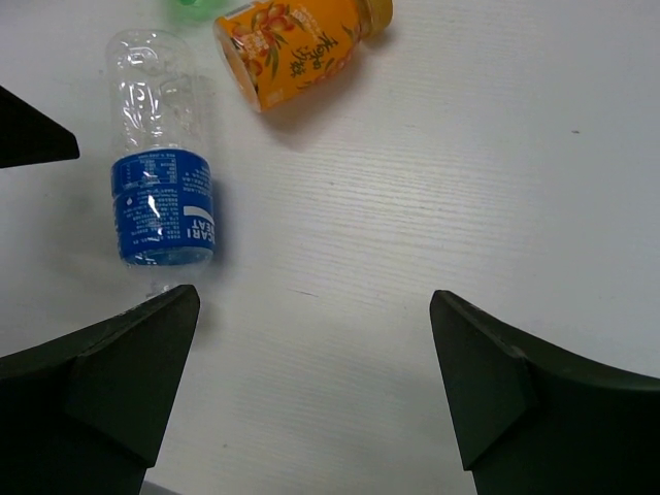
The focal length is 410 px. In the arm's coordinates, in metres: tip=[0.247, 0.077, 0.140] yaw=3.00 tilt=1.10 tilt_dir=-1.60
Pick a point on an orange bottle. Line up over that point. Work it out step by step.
Orange bottle: at (285, 46)
Going straight down, the gripper lands at: (363, 316)
Error right in the picture ≈ -0.037 m
Error up in the picture ≈ 0.162 m
Picture right, in the arm's axes = (cos(yaw), sin(yaw)) = (cos(3.00), sin(3.00)) = (-0.990, 0.141)
Picture up, in the arm's axes = (-sin(yaw), cos(yaw)) = (-0.141, -0.990)
Move = error right × picture right + error up × picture up = -0.037 × (-0.990, 0.141) + 0.162 × (-0.141, -0.990) = (0.014, -0.166) m
Target = tip + move = (0.247, 0.077) + (0.014, -0.166) = (0.261, -0.089) m
Length of the move = √(0.014² + (-0.166)²) = 0.167 m
Lined up before the move (within 0.02 m)? 0.167 ≥ 0.02, so no
